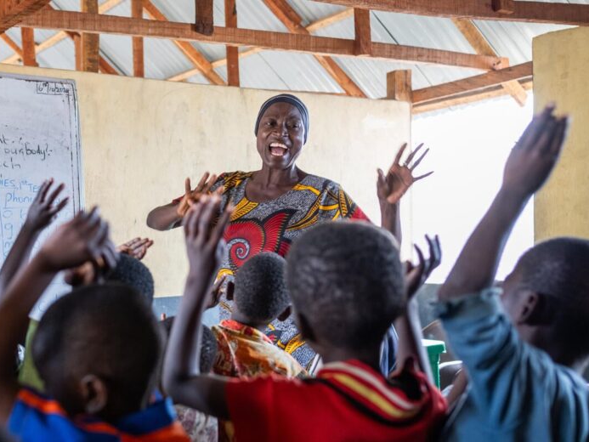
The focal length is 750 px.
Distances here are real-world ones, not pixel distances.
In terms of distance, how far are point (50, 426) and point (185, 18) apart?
8694 mm

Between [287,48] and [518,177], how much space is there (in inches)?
192

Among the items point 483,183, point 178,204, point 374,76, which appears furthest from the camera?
point 483,183

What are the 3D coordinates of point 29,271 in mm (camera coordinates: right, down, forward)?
(-412, 79, 1166)

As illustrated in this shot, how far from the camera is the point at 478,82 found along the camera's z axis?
6.43 m

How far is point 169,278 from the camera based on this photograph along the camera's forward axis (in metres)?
5.12

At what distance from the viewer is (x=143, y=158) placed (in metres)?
4.96

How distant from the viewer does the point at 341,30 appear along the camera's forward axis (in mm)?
8194

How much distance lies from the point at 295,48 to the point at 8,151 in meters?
2.69

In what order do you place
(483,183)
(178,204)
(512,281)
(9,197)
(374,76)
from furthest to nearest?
(483,183)
(374,76)
(9,197)
(178,204)
(512,281)

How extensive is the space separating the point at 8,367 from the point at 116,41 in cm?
1014

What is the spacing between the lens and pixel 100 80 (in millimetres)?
4757

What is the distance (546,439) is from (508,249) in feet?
31.9

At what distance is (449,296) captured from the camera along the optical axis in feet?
3.94

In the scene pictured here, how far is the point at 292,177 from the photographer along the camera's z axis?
2875mm

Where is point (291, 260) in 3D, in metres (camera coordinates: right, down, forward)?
(-0.01, 0.07, 1.26)

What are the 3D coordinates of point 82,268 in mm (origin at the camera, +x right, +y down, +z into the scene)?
(-406, 90, 1437)

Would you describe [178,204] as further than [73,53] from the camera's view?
No

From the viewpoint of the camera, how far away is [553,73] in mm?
4675

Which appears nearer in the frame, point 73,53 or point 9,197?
point 9,197

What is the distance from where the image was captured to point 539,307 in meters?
1.30

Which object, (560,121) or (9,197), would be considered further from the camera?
(9,197)

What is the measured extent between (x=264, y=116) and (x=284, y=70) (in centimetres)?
650
